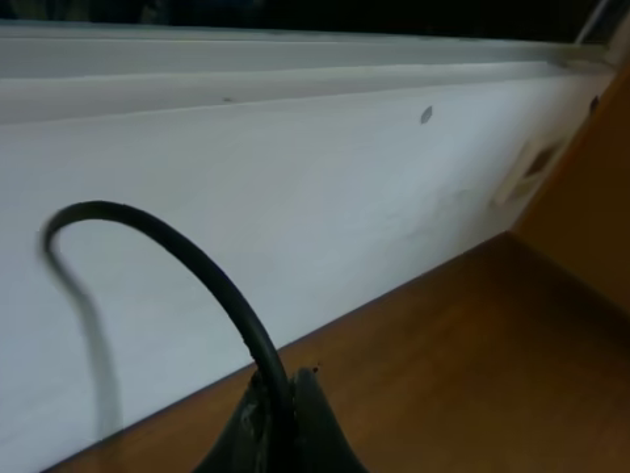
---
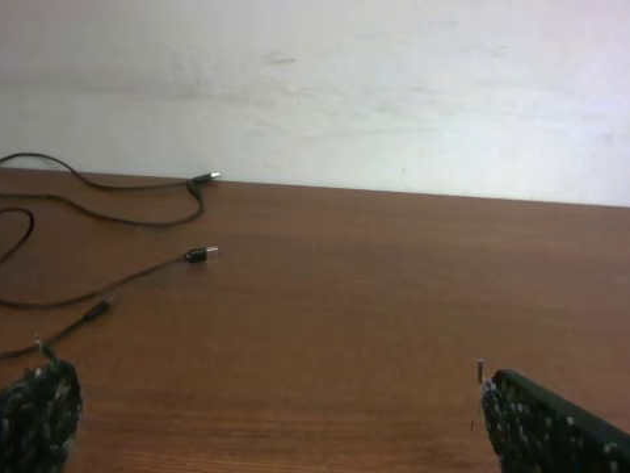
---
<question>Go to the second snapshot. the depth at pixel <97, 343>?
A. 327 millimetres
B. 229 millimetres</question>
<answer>A</answer>
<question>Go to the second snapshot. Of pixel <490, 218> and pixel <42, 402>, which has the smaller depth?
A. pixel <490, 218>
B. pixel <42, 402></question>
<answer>B</answer>
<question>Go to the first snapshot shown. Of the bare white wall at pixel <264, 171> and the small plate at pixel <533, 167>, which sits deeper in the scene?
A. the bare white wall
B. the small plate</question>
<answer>B</answer>
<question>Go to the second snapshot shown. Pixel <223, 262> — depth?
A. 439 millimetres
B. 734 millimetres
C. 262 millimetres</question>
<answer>A</answer>
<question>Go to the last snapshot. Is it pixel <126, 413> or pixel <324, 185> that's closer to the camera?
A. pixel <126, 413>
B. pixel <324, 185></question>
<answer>A</answer>
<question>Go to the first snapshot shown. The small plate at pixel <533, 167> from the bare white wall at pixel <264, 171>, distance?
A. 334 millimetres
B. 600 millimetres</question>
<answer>B</answer>
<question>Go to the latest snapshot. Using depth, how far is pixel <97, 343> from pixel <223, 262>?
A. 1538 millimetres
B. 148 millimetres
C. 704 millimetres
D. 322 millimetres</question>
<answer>B</answer>
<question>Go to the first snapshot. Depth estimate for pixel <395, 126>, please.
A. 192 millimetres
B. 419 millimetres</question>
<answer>B</answer>
